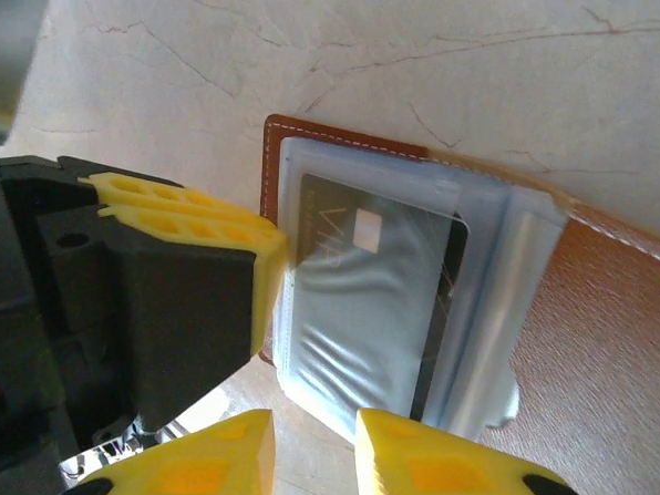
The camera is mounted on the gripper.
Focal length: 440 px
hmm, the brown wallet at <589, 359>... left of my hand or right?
right
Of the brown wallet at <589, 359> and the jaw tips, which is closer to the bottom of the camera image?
the jaw tips
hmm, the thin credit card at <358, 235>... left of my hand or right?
right
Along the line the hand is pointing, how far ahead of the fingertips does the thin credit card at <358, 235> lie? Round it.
5 cm
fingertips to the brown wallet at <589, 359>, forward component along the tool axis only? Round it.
2 cm
